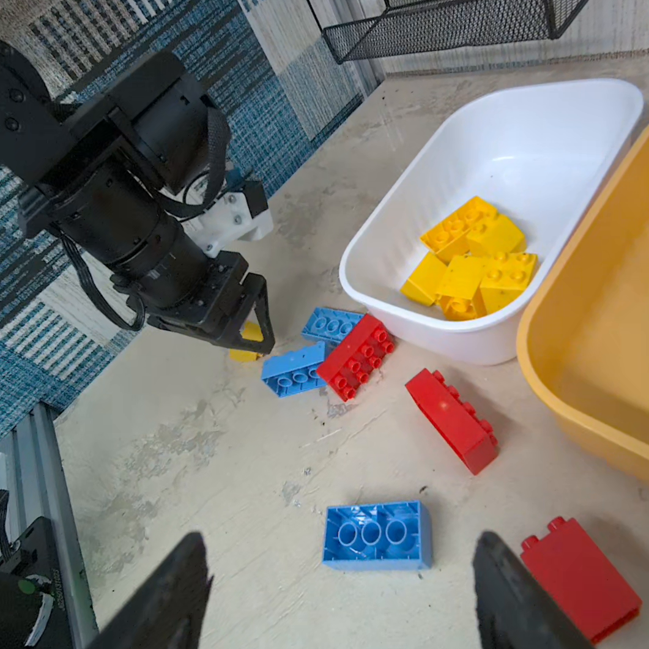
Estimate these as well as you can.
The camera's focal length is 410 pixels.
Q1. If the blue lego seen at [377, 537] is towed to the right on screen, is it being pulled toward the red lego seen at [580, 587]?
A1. yes

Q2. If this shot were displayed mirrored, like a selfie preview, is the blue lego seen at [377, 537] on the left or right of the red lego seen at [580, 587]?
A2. right

